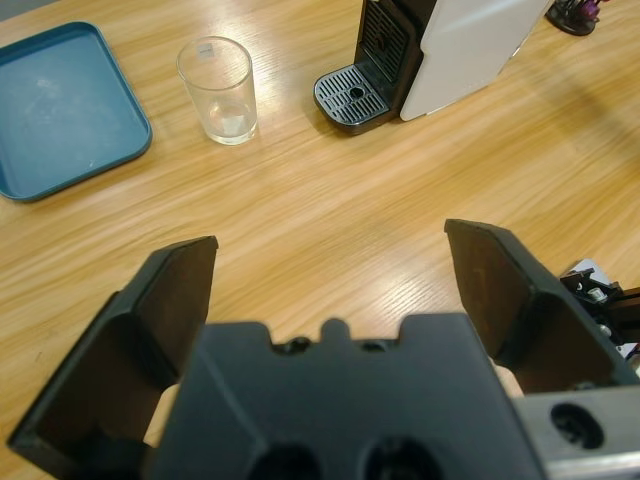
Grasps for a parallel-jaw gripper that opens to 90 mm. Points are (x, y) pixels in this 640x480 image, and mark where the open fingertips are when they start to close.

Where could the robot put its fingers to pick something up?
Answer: [[177, 94], [262, 82]]

